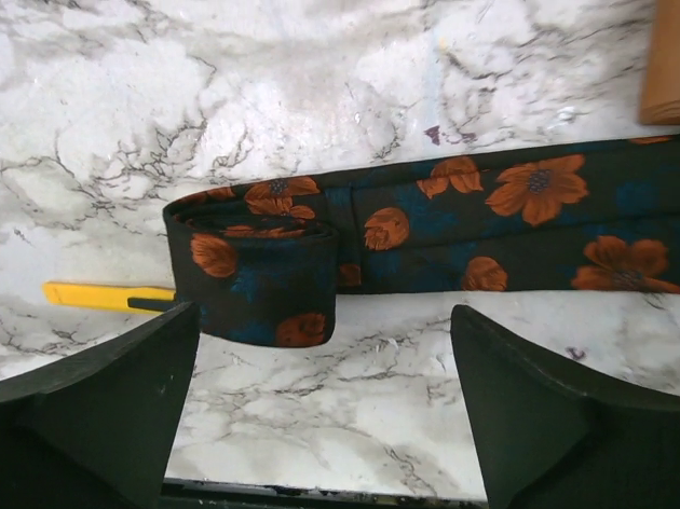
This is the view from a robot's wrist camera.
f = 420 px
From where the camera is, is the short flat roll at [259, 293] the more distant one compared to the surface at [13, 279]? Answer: No.
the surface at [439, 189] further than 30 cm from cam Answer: No.
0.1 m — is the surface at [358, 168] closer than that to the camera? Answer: No.
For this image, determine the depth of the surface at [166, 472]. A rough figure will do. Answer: 28 cm.
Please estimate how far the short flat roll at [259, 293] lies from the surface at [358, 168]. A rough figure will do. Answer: 8 cm.
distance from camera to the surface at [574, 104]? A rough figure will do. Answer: 20 cm.
